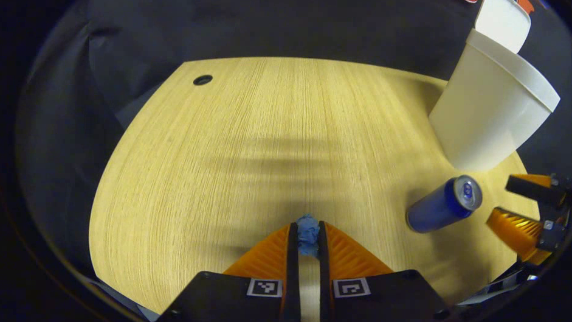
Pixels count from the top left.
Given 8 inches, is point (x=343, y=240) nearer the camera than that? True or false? true
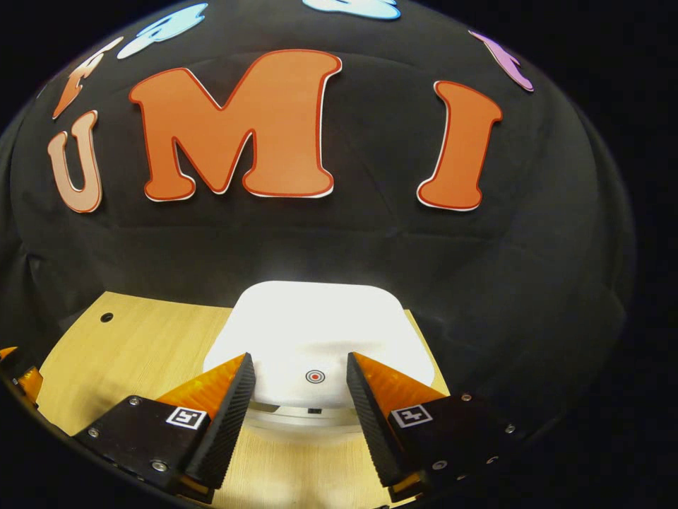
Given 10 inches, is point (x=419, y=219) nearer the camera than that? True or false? false
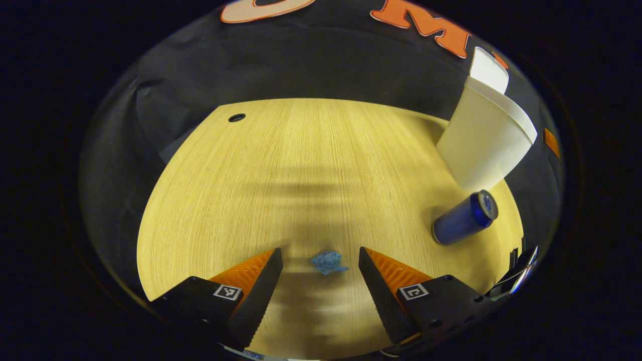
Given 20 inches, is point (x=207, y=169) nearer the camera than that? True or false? true
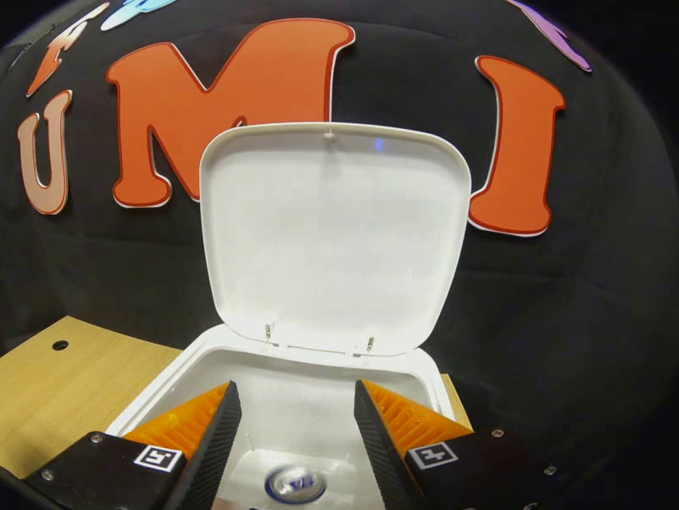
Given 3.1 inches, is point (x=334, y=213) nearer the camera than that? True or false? false
